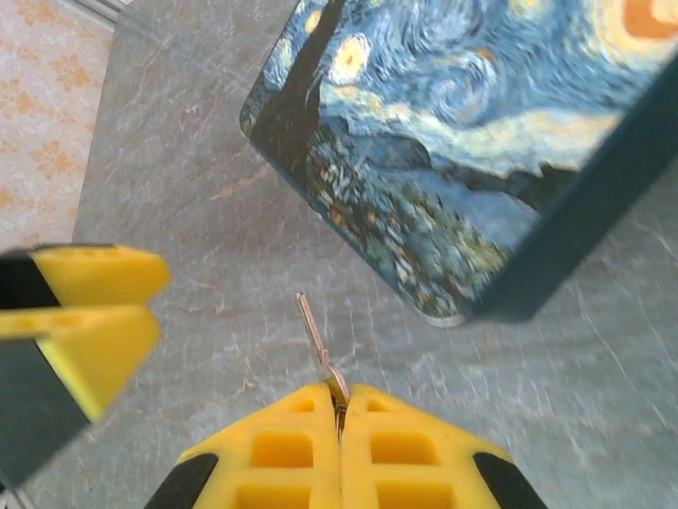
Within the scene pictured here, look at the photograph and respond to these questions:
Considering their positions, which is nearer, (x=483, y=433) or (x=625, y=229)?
(x=625, y=229)

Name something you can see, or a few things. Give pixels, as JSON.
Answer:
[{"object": "key", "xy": [316, 341]}]

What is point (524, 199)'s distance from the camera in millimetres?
124

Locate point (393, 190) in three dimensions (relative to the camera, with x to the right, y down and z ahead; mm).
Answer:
(19, -23, 155)

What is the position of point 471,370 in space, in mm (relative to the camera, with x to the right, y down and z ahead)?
(62, 58, 201)

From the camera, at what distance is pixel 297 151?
19.5 cm

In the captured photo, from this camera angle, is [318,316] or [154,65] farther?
[154,65]

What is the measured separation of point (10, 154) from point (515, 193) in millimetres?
712

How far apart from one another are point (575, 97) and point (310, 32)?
13.4cm

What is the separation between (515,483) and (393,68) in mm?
151

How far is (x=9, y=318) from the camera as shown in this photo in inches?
5.59

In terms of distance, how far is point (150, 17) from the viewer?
55.0cm

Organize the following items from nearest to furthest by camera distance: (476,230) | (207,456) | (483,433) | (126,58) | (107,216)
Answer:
(207,456), (476,230), (483,433), (107,216), (126,58)

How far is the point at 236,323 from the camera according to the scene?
32.3 cm

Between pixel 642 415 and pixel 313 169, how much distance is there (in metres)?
0.164

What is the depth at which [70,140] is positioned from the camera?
0.644 m

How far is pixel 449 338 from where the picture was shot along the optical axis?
21.0cm

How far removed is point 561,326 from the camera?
0.586 feet
